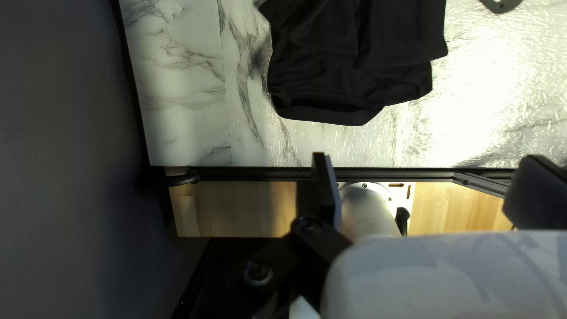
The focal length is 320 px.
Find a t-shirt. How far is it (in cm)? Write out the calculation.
Location: (355, 65)
Opposite edges: (269, 63), (430, 63)
Apparent size = 430 − 269 = 161 px
True size ≈ 24.8 cm
Depth = focal length × true size ÷ apparent size = 320 × 24.8 ÷ 161 = 49.3 cm
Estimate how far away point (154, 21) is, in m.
0.509
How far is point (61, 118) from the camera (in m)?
0.419
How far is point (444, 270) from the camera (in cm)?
6.8
